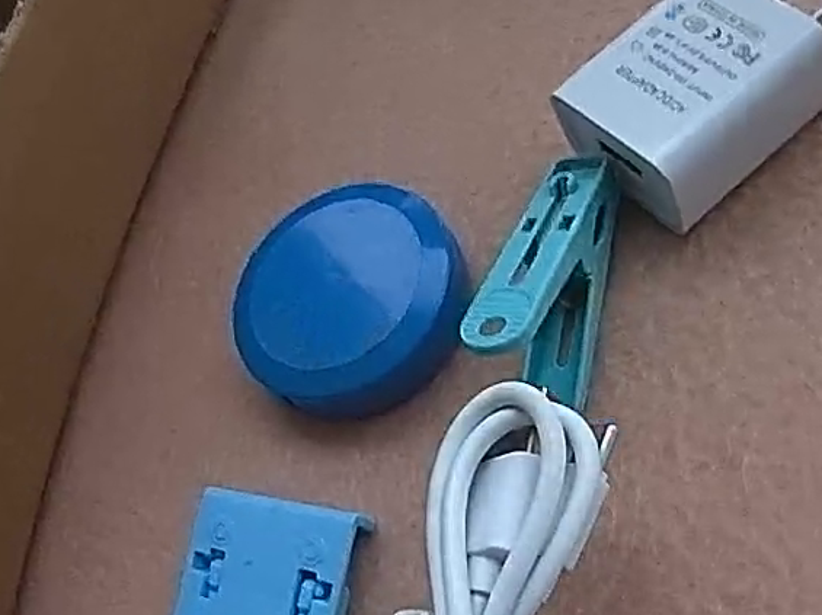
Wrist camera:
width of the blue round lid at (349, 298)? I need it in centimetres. approx. 4.9 cm
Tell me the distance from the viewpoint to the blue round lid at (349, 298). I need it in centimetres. approx. 17.6 cm
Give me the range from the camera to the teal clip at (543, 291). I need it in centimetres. approx. 14.9 cm
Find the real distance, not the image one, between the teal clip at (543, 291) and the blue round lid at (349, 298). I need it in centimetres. approx. 4.5 cm
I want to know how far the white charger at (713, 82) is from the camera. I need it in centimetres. approx. 15.4 cm
